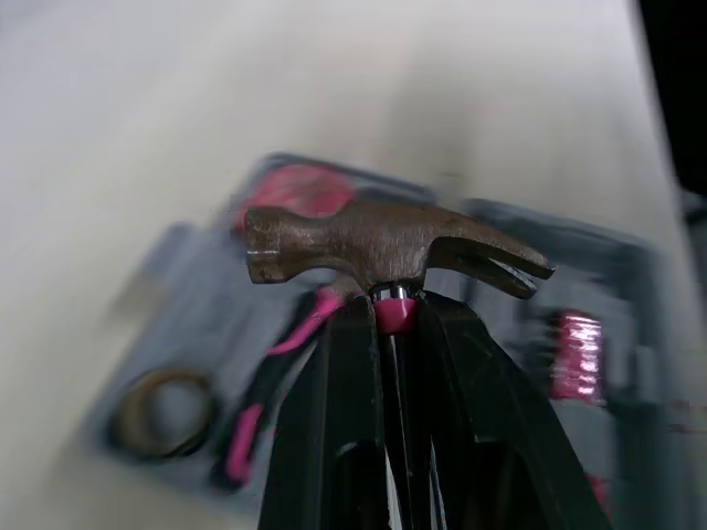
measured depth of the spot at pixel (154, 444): 18.1 cm
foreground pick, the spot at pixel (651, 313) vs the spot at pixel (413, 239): the spot at pixel (413, 239)
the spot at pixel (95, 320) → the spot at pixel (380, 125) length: 23.0 cm
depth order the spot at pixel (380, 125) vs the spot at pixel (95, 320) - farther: the spot at pixel (380, 125)
